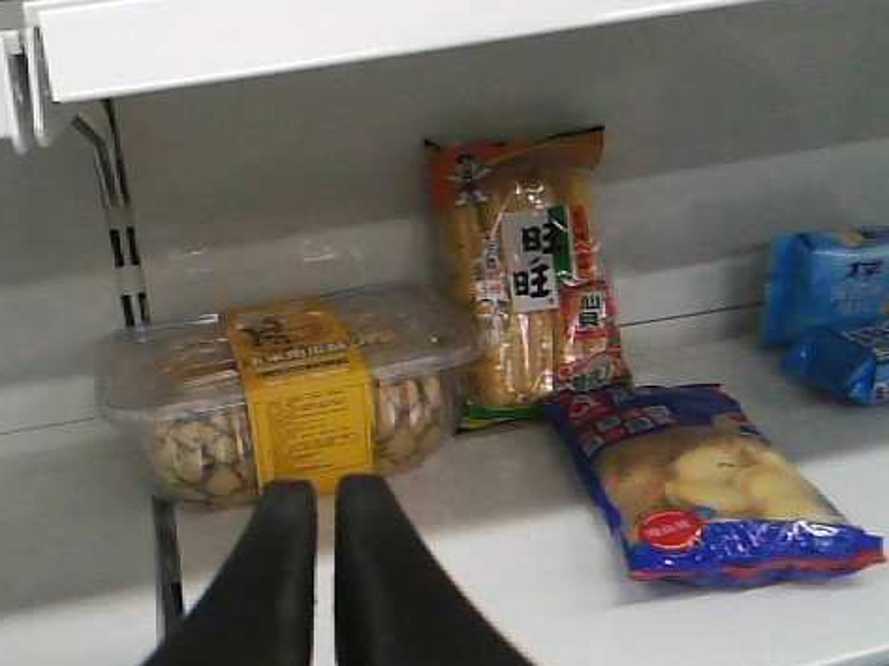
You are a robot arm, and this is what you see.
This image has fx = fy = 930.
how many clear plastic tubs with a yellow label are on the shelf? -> just one
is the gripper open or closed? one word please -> closed
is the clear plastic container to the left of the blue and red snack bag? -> yes, it is
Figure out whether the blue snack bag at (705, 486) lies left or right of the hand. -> The blue snack bag at (705, 486)? right.
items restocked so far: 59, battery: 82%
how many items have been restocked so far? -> 59 items
